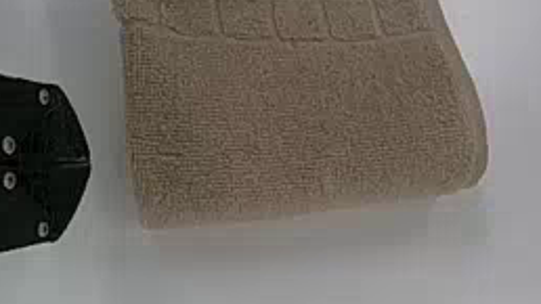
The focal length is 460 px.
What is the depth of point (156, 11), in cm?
22.9
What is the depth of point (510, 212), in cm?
26.2
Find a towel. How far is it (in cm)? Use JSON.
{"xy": [294, 120], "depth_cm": 23.1}
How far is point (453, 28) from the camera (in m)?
0.297
